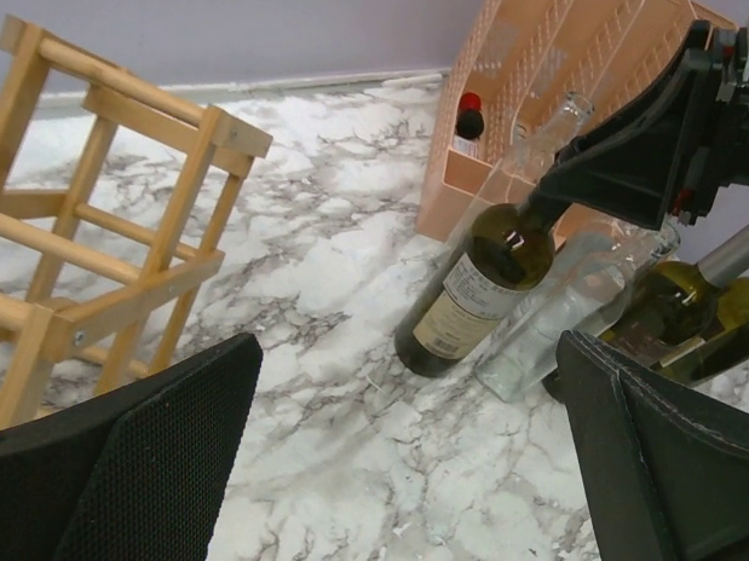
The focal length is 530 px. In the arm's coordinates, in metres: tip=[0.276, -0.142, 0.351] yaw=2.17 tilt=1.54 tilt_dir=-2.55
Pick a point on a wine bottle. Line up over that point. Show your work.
Wine bottle: pixel (672, 307)
Spot straight below the gripper: (256, 559)
Gap right in the image ≈ 0.292 m
Gap up in the image ≈ 0.182 m
Image right, in the arm's axes = (cos(yaw), sin(yaw)) = (cos(2.17), sin(2.17)) = (-0.564, 0.826)
Image up, in the arm's axes = (-sin(yaw), cos(yaw)) = (-0.826, -0.564)
Move = gap right * image right + gap up * image up = 0.292 * (-0.564, 0.826) + 0.182 * (-0.826, -0.564) = (-0.315, 0.139) m
Target = tip + move = (0.276, -0.142) + (-0.315, 0.139) = (-0.039, -0.003) m
Distance to move = sqrt((-0.315)^2 + 0.139^2) = 0.344 m
Already lined up (within 0.02 m)? 0.344 >= 0.02, so no
